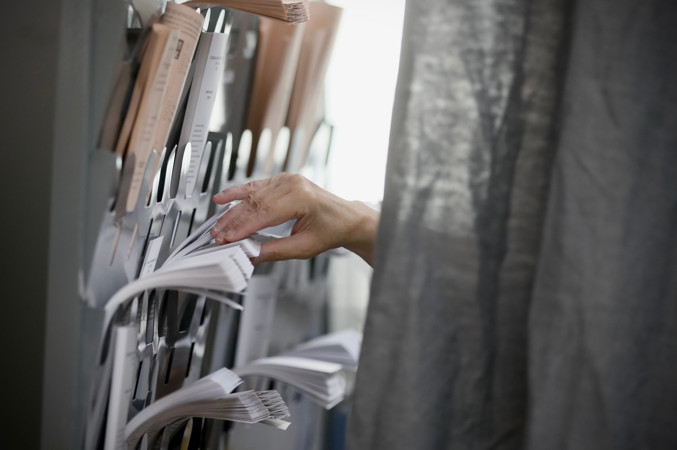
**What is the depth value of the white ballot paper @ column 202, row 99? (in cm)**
65.4 centimeters.

